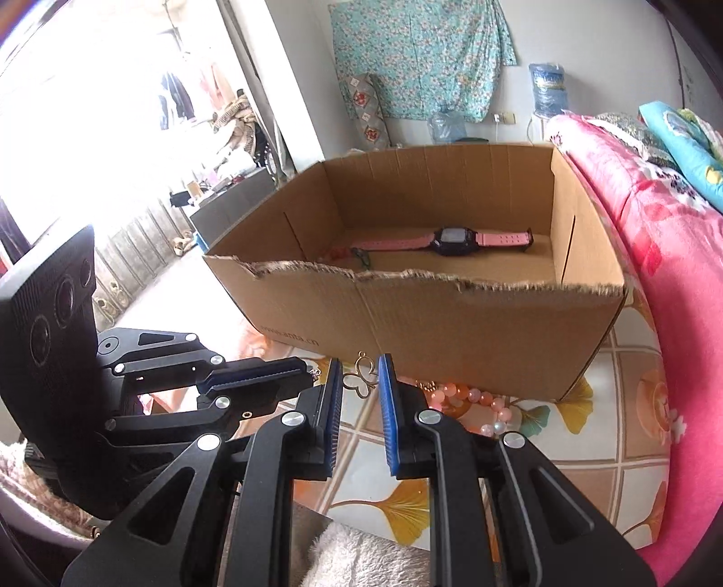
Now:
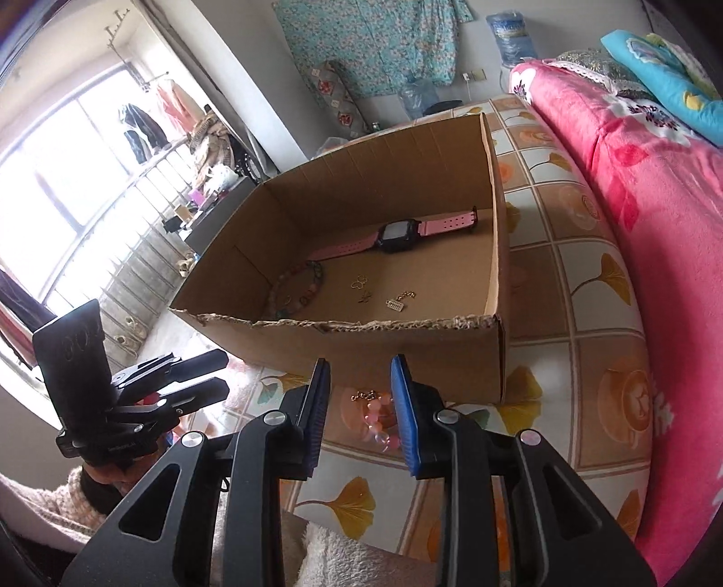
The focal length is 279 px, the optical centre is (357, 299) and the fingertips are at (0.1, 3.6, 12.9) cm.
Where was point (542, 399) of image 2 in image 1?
[593, 399]
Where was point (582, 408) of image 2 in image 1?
[625, 408]
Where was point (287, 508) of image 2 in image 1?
[318, 509]
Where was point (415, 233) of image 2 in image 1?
[473, 241]
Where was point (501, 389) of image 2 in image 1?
[571, 384]
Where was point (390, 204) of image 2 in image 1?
[447, 211]
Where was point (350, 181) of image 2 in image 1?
[416, 181]
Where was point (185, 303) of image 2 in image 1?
[232, 256]
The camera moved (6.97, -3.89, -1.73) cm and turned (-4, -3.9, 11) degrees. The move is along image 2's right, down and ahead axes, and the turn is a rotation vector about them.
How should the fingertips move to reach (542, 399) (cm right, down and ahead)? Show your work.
In image 1: (593, 399)
Lens distortion: too large to triangulate
Depth by eye ≈ 15.0 cm
Right of the camera ≈ 12.5 cm
Down from the camera ≈ 6.8 cm
From the fingertips = (right, down, depth) − fingertips = (12.5, 6.8, 15.0) − (0.1, 3.6, 12.9) = (12.4, 3.2, 2.1) cm
Would closing now pinch that exact spot? no
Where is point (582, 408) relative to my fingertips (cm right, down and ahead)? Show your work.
In image 1: (625, 408)
Lens distortion: too large to triangulate
Depth by eye ≈ 12.8 cm
Right of the camera ≈ 14.8 cm
Down from the camera ≈ 7.2 cm
From the fingertips = (right, down, depth) − fingertips = (14.8, 7.2, 12.8) − (0.1, 3.6, 12.9) = (14.7, 3.6, -0.1) cm
Would closing now pinch that exact spot? no
